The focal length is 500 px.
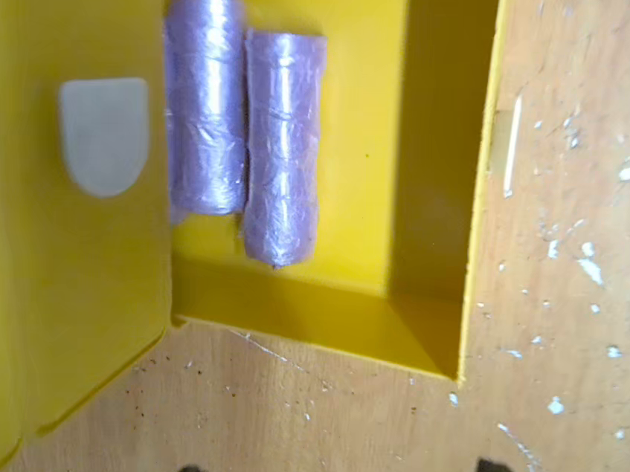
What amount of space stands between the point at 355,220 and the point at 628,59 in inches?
5.60

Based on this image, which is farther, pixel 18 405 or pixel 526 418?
pixel 526 418

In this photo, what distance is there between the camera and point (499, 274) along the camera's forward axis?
251mm

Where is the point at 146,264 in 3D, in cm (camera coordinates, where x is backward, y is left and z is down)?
(-17.2, 5.6, 0.9)

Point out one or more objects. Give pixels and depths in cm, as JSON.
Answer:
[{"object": "pulled-out bottom drawer", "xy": [453, 103], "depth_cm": 23.3}]

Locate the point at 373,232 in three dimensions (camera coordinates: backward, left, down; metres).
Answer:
(-0.266, -0.032, -0.002)

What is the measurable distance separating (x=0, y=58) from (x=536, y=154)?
0.686 ft

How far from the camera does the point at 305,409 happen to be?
317mm

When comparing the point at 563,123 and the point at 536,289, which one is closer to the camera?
the point at 563,123

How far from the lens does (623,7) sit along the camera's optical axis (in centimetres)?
20.0

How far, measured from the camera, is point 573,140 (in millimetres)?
222

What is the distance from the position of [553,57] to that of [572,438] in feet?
0.60

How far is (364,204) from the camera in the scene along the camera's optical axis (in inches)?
10.37

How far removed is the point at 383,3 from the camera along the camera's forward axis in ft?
0.76

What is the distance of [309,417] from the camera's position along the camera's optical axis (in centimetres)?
31.7

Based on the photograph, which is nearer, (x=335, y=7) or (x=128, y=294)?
(x=128, y=294)

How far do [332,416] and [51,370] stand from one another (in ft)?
0.66

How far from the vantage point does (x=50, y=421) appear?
144 millimetres
